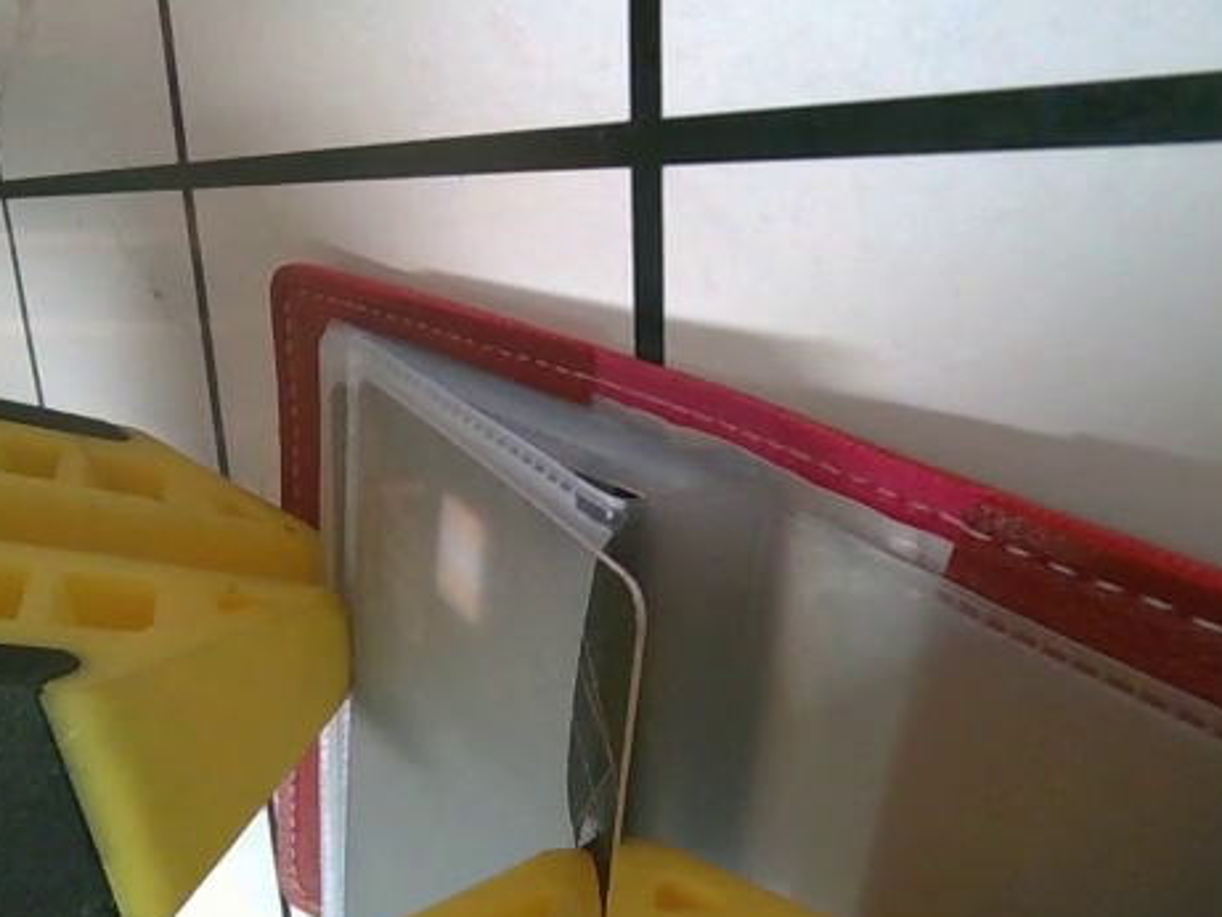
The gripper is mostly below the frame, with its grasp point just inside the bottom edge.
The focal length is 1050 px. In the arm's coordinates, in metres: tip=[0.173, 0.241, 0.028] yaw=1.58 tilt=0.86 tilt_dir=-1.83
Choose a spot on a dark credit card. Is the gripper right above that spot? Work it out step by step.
Dark credit card: pixel (595, 695)
Spot straight below the gripper: (683, 858)
Error right in the picture ≈ -0.002 m
Error up in the picture ≈ 0.020 m
Picture right, in the arm's axes = (cos(yaw), sin(yaw)) = (cos(1.58), sin(1.58)) = (-0.009, 1.000)
Picture up, in the arm's axes = (-sin(yaw), cos(yaw)) = (-1.000, -0.009)
Move = error right × picture right + error up × picture up = -0.002 × (-0.009, 1.000) + 0.020 × (-1.000, -0.009) = (-0.020, -0.002) m
Target = tip + move = (0.173, 0.241) + (-0.020, -0.002) = (0.153, 0.239) m
Length of the move = √((-0.020)² + (-0.002)²) = 0.02010 m
Lined up (within 0.02 m)? 0.02010 ≥ 0.02, so no
